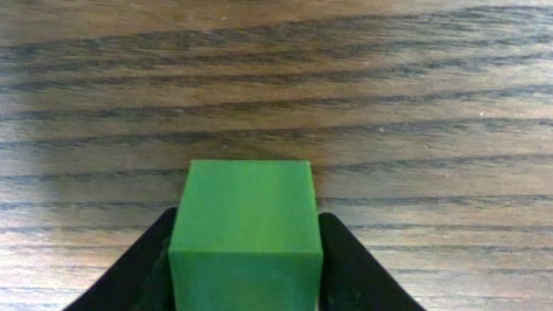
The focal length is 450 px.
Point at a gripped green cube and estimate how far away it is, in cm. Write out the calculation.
Pixel: (244, 252)
Edge pixels: (169, 250), (320, 250)
Apparent span = 320 − 169 = 151 px
Actual span ≈ 2.5 cm
Distance from the camera = focal length × actual span / apparent span = 450 × 2.5 / 151 = 7.5 cm
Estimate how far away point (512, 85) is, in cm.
8.8
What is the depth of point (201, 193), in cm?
8.5
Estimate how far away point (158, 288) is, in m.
0.070
